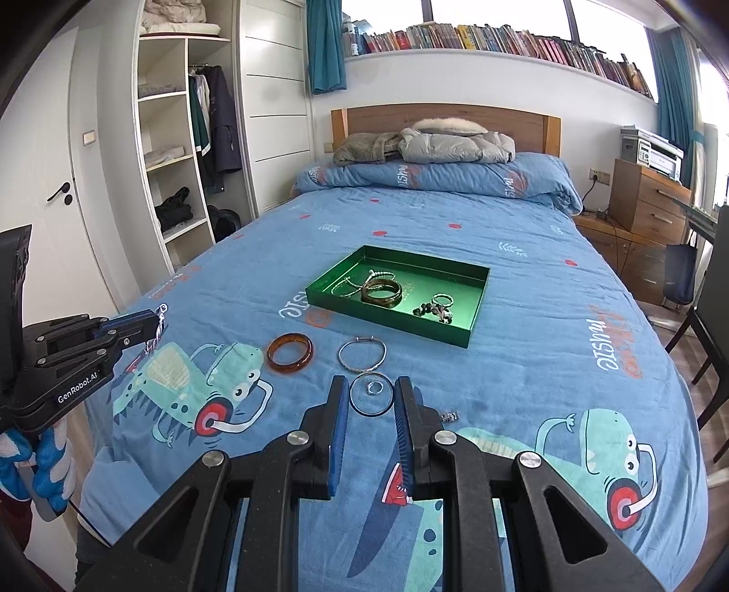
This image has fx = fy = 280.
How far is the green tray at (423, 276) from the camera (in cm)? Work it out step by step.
Physical size ≈ 30.5 cm
Edges: (330, 268), (478, 308)
Size in the image = √((478 - 330)² + (308 - 268)²) = 153 px
Distance from the camera = focal length × physical size / size in the image = 280 × 30.5 / 153 = 55.8 cm
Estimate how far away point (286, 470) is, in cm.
6.3
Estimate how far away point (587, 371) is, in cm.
32.9
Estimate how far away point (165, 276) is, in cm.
108.5
